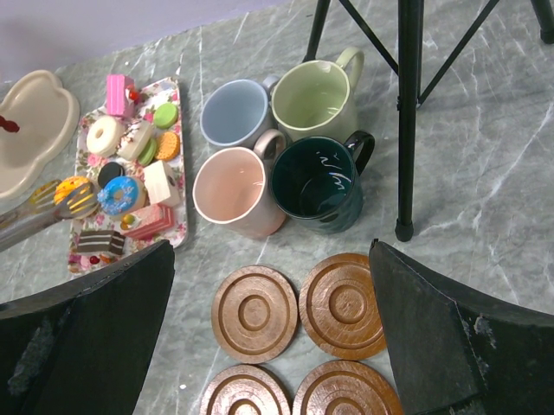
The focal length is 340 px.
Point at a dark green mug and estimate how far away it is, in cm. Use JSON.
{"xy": [316, 188], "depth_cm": 40.4}
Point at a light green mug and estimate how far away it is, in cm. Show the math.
Location: (312, 99)
Edges: (273, 91), (352, 94)
Size in the image = √((352 - 273)² + (94 - 91)²) = 79 px
True size ≈ 8.9 cm
Depth = focal length × true size / size in the image = 340 × 8.9 / 79 = 38.3 cm
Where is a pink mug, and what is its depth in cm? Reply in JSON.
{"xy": [231, 194], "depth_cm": 41.9}
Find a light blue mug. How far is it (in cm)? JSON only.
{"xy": [237, 116], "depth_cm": 41.4}
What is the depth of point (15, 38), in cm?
66.3
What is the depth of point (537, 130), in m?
0.36
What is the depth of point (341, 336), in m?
0.35
